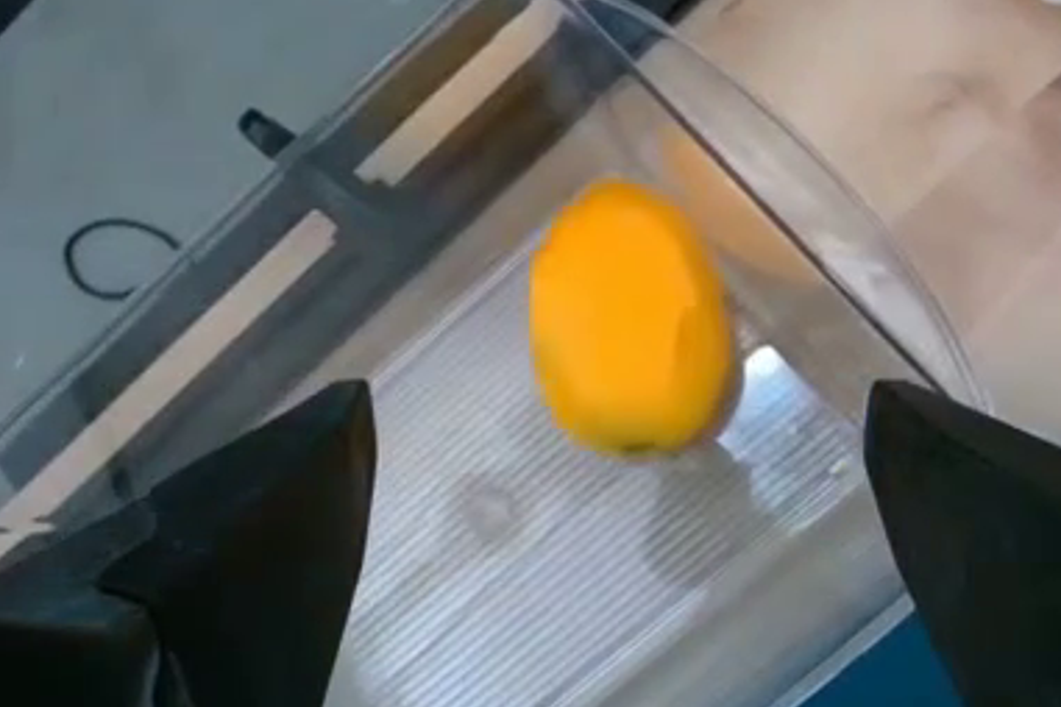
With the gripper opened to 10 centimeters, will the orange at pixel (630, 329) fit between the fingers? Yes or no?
Yes
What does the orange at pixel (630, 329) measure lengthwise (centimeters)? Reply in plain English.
About 7.4 centimeters, I think.
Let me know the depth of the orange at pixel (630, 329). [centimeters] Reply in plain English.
The camera is 22.7 centimeters from the orange at pixel (630, 329).
